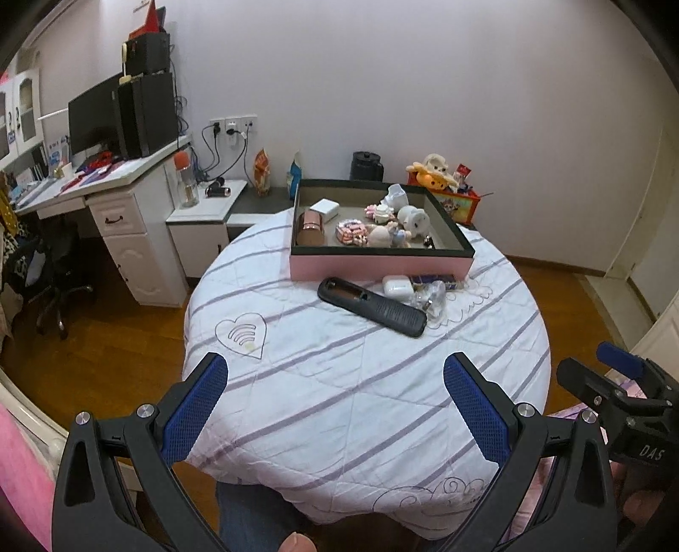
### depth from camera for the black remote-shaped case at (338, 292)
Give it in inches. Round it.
14

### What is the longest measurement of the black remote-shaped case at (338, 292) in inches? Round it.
6

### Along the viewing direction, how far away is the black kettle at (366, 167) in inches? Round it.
43

